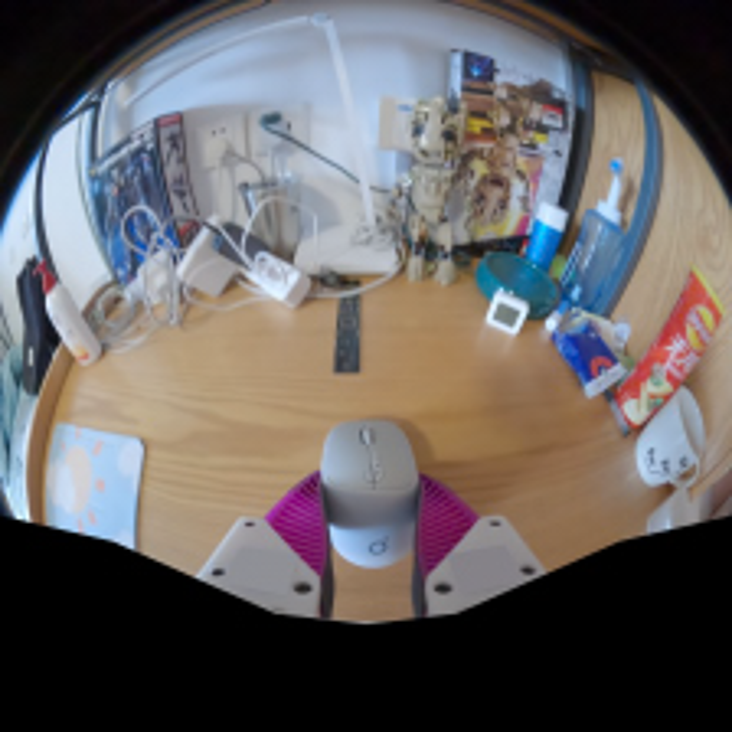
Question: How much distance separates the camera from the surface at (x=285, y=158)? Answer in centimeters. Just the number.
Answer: 33.2

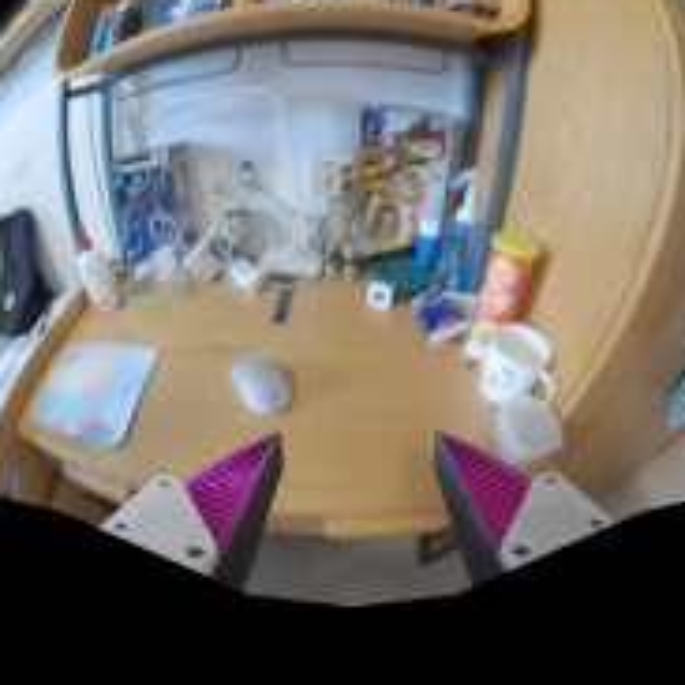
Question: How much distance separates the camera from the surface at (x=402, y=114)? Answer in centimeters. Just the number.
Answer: 51.8

